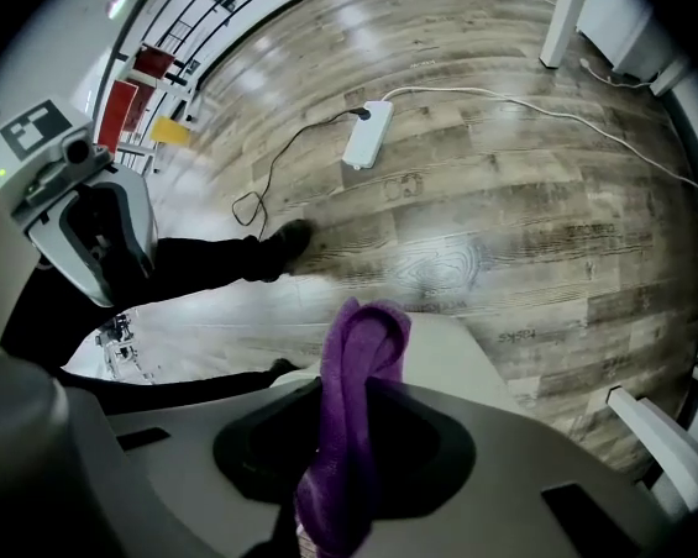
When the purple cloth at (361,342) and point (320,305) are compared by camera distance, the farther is point (320,305).
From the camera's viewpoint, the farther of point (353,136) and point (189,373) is point (189,373).
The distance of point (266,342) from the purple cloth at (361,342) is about 73.6cm.
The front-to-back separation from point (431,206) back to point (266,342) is 26.9cm.
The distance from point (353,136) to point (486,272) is 51.8cm.
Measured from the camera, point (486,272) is 39.8cm away.
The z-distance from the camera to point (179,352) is 122.9cm.
